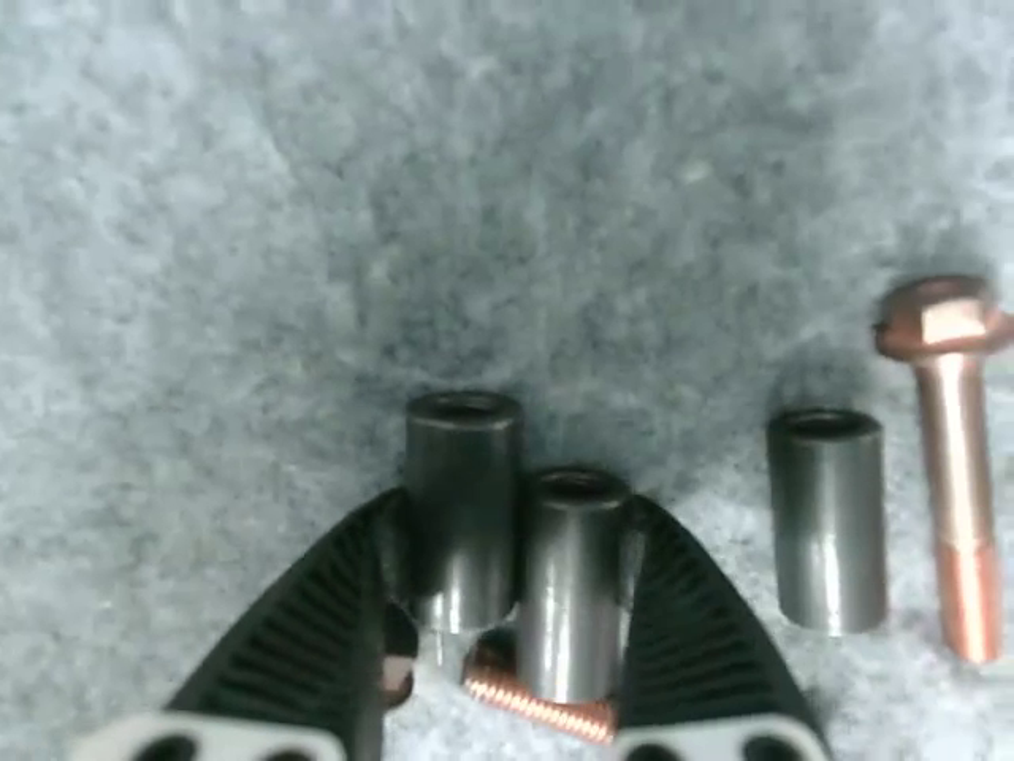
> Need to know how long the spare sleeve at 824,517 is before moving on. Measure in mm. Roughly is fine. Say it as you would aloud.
Forty millimetres.
